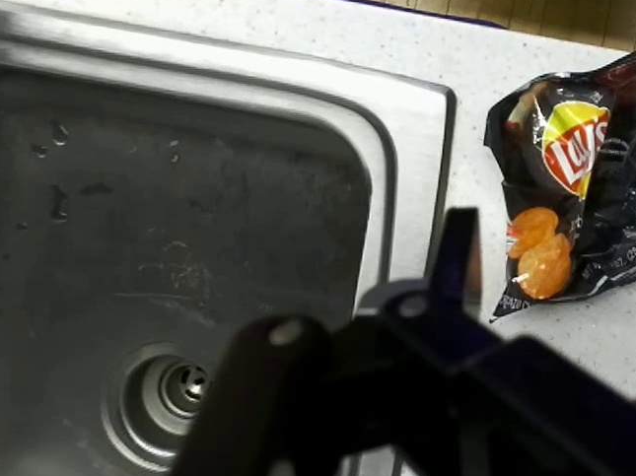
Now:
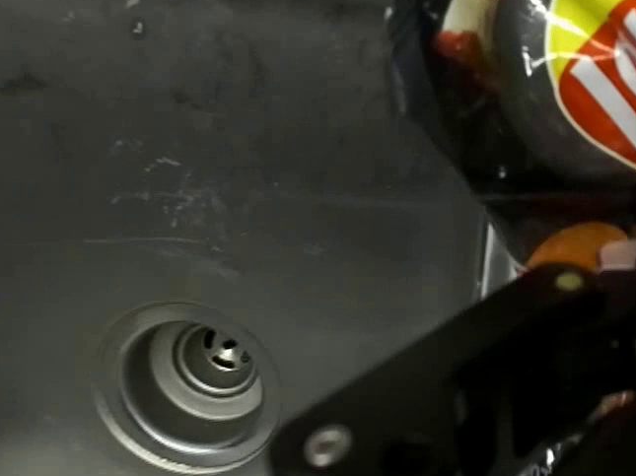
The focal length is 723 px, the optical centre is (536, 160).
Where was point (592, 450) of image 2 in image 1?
on the gripper
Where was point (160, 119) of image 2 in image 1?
[178, 216]
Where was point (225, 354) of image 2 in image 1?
[194, 388]
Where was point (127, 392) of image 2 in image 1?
[123, 406]
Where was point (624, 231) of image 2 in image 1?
moved
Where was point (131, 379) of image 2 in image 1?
[127, 397]
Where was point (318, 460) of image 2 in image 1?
on the gripper
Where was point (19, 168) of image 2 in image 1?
[82, 242]
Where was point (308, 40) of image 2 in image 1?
[277, 173]
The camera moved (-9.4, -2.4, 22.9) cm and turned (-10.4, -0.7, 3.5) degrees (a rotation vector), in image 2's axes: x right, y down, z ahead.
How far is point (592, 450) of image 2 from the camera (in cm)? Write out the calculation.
Same point in image 1: it moves with the camera, so can't triangulate
Depth by eye: about 8.8 cm
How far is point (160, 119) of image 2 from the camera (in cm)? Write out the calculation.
Same point in image 1: (178, 216)
Lens distortion: small
Corrected for the turn = (178, 216) rotated by (10.4, 0.7, -3.5) degrees = (189, 106)
Disparity in x = 189 - 160 = 29 px
Pixels from centre = 189 - 536 = -347 px
Depth = (focal length * move right - pixels from centre * move ahead) / disparity = (723 * (-9.4) - (-347) * 22.9) / 29 = (-6796.2 - (-7946.3)) / 29 = 1150.1 / 29 = 39.7 cm
